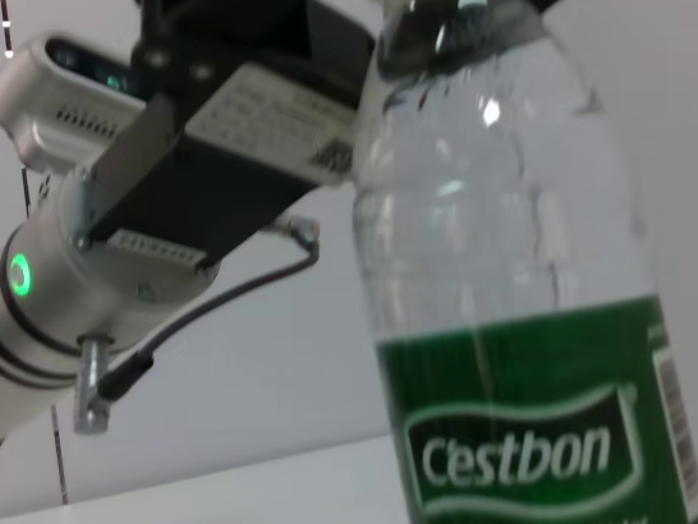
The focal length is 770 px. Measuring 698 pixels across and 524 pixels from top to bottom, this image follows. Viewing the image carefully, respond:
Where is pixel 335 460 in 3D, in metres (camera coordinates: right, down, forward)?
(-0.013, 0.193, 0.756)

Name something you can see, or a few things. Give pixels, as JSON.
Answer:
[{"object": "bottle", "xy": [513, 318]}]

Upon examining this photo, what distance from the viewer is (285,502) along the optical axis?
0.665 metres

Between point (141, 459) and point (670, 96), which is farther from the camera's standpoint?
point (141, 459)

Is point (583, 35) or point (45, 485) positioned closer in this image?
point (583, 35)

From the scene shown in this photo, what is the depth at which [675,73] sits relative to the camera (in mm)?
529

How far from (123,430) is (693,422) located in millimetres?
508

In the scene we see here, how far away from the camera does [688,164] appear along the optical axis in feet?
1.736

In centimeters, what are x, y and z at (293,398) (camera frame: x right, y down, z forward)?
(-5.8, 14.3, 81.7)

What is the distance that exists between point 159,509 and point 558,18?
53.0 centimetres

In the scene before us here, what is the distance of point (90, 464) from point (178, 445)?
8.3cm

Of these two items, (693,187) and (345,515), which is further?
(345,515)

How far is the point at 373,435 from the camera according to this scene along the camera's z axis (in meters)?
0.829

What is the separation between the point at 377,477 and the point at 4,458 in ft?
1.117

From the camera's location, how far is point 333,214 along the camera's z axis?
2.682ft

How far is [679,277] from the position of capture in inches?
21.64

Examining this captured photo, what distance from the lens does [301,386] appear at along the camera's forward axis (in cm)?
81.9

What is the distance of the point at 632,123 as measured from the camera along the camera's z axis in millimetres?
570
